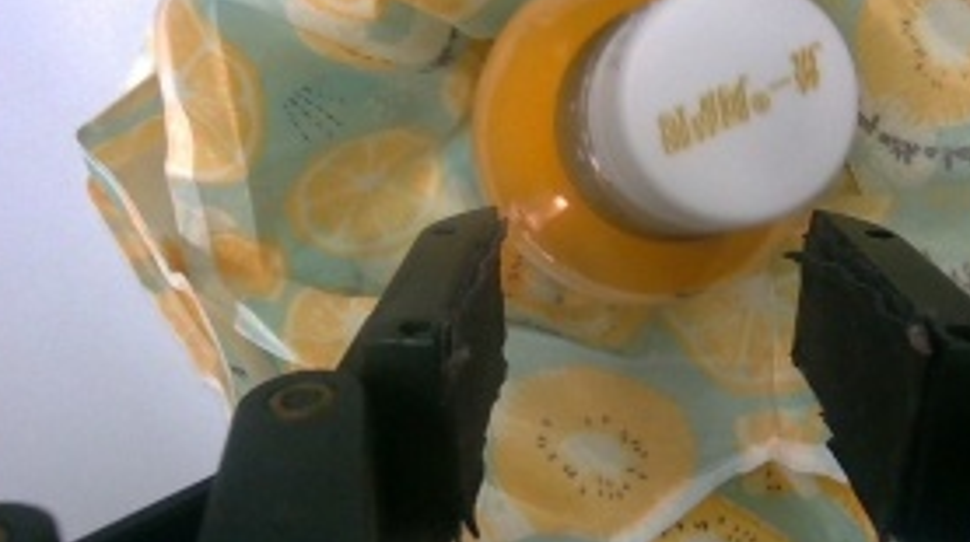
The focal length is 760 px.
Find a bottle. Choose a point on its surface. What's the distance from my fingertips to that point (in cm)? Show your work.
Where the fingertips would meet: at (636, 281), depth ≈ 11.2 cm
Bottle: at (667, 89), depth ≈ 8.8 cm
Forward = object depth - fingertip depth = 8.8 - 11.2 = -2.4 cm
Right of the fingertips ≈ 0.2 cm
Down from the fingertips ≈ -2.4 cm
Total distance = √(forward² + right² + down²) = √((-2.4)² + 0.2² + (-2.4)²) = 3.4 cm
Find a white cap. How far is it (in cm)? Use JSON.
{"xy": [719, 82], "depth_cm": 8.8}
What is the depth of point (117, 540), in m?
0.064
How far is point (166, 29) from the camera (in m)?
0.176
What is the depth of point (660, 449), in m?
0.183
